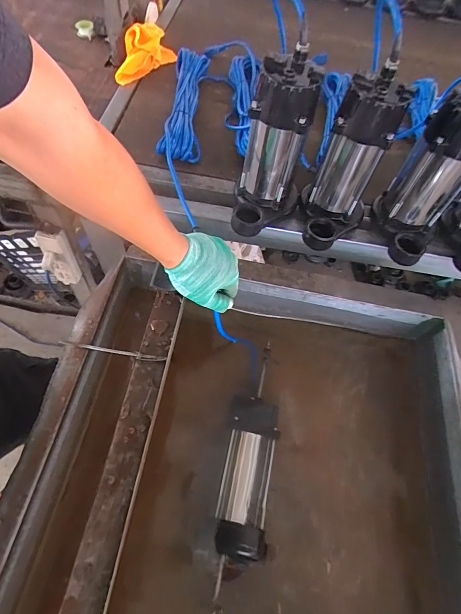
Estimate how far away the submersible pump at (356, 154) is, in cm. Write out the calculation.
Edge pixels: (395, 62), (312, 249)
Actual span ≈ 33.1 cm
Span in the image = √((395 − 312)² + (249 − 62)²) = 205 px
Focal length ≈ 340 px
Distance from the camera = focal length × actual span ÷ span in the image = 340 × 33.1 ÷ 205 = 54.9 cm
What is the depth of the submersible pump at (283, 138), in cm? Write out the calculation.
Edge pixels: (300, 40), (257, 234)
Actual span ≈ 32.4 cm
Span in the image = √((300 − 257)² + (234 − 40)²) = 199 px
Distance from the camera = focal length × actual span ÷ span in the image = 340 × 32.4 ÷ 199 = 55.4 cm
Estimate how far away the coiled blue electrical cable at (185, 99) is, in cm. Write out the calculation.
Edge pixels: (201, 53), (176, 160)
Actual span ≈ 23.5 cm
Span in the image = √((201 − 176)² + (160 − 53)²) = 110 px
Distance from the camera = focal length × actual span ÷ span in the image = 340 × 23.5 ÷ 110 = 72.6 cm
